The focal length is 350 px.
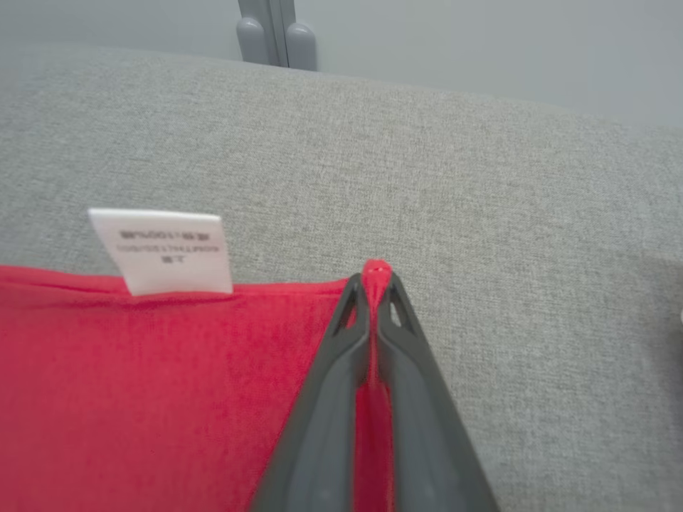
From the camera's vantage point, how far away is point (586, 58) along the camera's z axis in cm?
40.6

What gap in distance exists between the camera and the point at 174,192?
0.17 m

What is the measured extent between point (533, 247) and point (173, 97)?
211 mm

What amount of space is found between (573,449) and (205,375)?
132 millimetres

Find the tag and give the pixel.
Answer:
(163,250)

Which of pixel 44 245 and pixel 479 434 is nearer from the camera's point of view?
pixel 479 434

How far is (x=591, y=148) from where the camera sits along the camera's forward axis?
0.651ft

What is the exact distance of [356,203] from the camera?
0.17m

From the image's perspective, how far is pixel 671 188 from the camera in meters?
0.18

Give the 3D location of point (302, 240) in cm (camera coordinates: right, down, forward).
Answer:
(-1.7, -0.7, 15.6)

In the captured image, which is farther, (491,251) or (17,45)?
(17,45)

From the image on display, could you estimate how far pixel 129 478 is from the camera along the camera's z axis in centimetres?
10.9

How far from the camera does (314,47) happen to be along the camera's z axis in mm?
489

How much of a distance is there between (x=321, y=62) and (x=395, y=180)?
1.333 ft

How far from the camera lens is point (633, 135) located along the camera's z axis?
0.21 meters

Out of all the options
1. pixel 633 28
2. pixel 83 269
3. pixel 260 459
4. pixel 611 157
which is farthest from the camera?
pixel 633 28

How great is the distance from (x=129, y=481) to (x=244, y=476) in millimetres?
35

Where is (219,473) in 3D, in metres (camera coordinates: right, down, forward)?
(-0.037, 0.067, 0.109)
